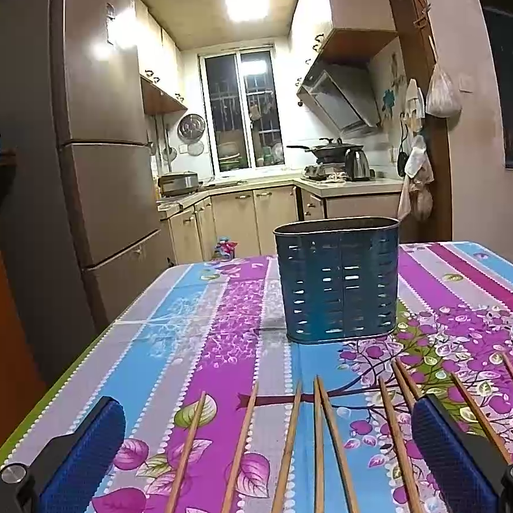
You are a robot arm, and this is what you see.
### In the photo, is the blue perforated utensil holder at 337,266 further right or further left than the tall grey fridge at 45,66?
right

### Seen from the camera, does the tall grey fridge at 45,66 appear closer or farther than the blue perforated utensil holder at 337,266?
farther

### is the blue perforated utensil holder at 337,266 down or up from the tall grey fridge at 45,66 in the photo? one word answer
down

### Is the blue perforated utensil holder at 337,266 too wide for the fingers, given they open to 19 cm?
no

